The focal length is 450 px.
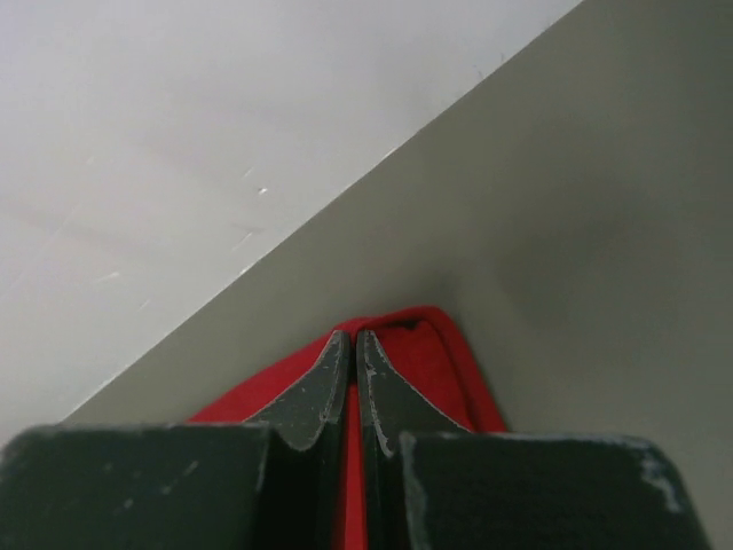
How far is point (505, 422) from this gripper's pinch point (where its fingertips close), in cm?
7.0

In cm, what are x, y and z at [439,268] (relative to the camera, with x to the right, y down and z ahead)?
(3.2, -0.4, 19.6)

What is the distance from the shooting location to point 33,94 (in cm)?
13.4

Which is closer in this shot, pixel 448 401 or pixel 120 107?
pixel 120 107

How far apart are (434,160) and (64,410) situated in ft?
1.213

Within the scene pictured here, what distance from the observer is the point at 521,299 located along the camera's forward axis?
174 mm

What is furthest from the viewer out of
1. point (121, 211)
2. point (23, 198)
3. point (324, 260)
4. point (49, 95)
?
point (324, 260)

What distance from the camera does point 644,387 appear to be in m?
0.147

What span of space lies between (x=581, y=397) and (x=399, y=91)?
14.0cm

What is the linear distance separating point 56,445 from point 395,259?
182 mm

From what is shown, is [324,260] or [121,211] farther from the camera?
[324,260]

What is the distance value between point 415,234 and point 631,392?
10.5 centimetres

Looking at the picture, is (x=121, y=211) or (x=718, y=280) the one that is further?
(x=121, y=211)

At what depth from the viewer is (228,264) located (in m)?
0.260

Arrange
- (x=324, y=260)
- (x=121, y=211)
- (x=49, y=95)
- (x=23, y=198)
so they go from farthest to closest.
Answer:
(x=324, y=260), (x=121, y=211), (x=23, y=198), (x=49, y=95)

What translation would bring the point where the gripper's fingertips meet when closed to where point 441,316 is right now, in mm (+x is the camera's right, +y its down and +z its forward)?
(35, -4, 39)

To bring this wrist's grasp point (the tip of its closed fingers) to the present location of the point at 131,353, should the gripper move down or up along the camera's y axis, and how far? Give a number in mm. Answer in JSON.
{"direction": "down", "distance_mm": 33}

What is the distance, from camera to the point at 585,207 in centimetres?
16.5

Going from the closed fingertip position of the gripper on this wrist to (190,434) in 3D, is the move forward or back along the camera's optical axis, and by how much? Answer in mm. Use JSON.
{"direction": "back", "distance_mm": 116}

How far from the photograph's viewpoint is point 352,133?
0.664 feet

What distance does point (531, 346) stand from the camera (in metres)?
0.169

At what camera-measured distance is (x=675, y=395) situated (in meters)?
0.142

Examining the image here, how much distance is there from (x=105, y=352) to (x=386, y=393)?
28.4 cm

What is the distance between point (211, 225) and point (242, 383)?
8.8cm

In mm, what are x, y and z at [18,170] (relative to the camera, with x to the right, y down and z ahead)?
(-122, -38, 155)

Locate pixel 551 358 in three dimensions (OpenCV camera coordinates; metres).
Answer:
(0.068, 0.029, 0.165)

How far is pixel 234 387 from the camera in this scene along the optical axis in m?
0.254
